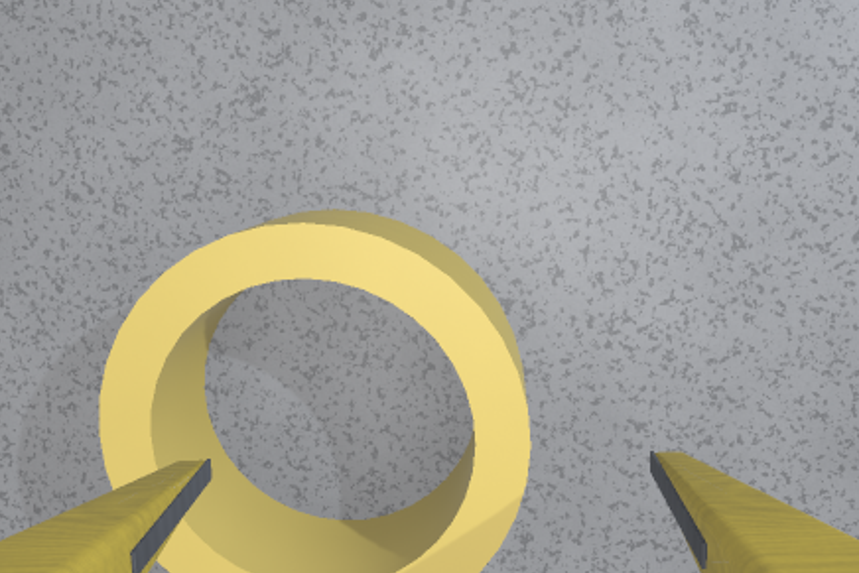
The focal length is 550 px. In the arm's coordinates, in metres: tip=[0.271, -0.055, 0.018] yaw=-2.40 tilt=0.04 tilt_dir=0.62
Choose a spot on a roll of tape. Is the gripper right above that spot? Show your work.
Roll of tape: at (247, 518)
Where the gripper would land: (446, 378)
Error right in the picture ≈ -0.053 m
Error up in the picture ≈ -0.033 m
Picture right, in the arm's axes = (cos(yaw), sin(yaw)) = (cos(-2.40), sin(-2.40)) = (-0.737, -0.675)
Picture up, in the arm's axes = (-sin(yaw), cos(yaw)) = (0.675, -0.737)
Move = error right * picture right + error up * picture up = -0.053 * (-0.737, -0.675) + (-0.033) * (0.675, -0.737) = (0.017, 0.060) m
Target = tip + move = (0.271, -0.055) + (0.017, 0.060) = (0.288, 0.005) m
Length of the move = sqrt(0.017^2 + 0.060^2) = 0.062 m
Lined up (within 0.02 m)? 0.062 >= 0.02, so no
